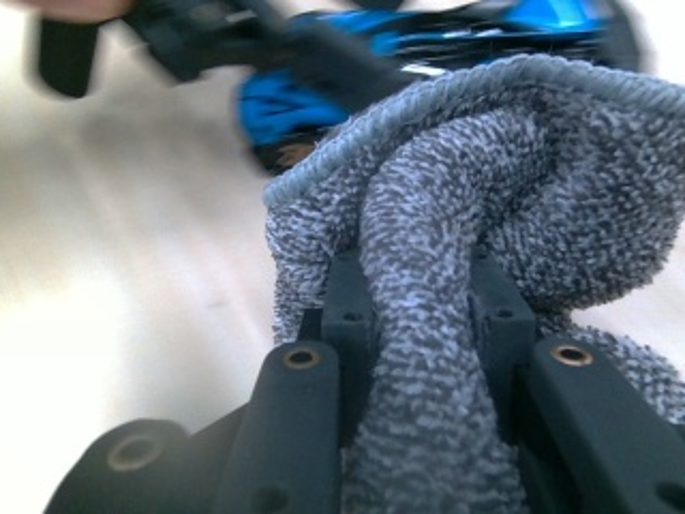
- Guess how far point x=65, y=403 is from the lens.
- 0.162 meters
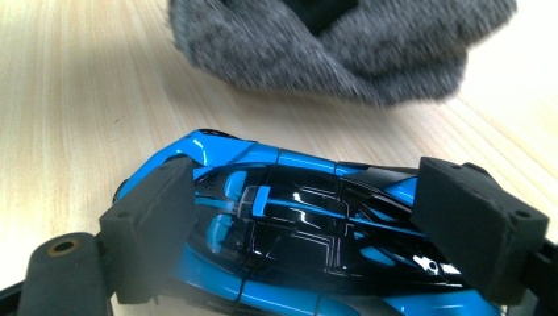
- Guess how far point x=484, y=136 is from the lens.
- 0.161 meters
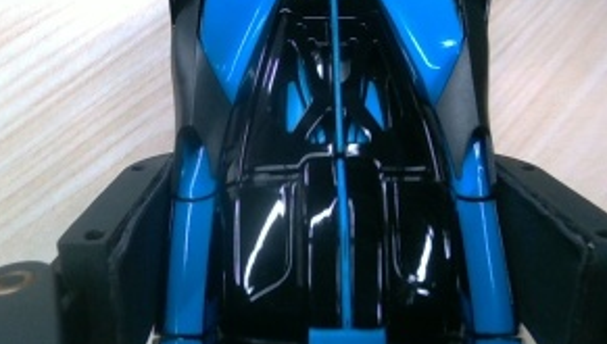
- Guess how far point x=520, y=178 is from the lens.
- 0.083 meters
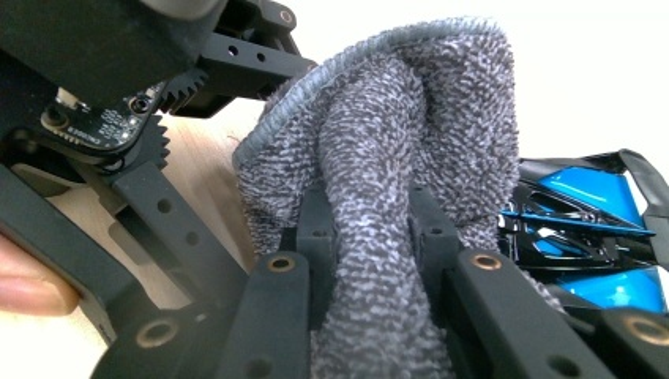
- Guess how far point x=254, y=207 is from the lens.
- 0.091 meters
